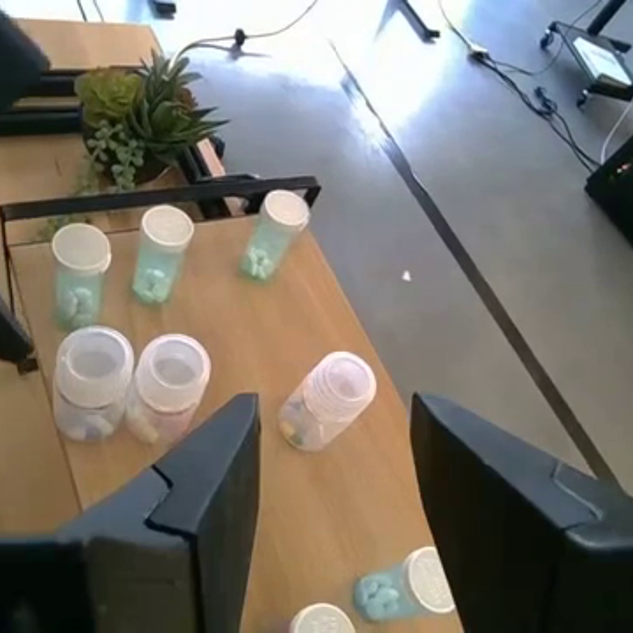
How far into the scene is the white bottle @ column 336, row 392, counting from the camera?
27.8 cm

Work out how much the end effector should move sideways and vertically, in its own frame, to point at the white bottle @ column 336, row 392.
1.2 cm to the right, 7.6 cm down

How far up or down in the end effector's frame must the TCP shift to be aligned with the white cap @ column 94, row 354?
4.5 cm down

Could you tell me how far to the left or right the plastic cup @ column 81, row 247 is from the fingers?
10.9 cm to the left

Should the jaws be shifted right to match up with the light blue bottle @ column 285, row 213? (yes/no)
no

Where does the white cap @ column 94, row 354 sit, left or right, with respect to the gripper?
left

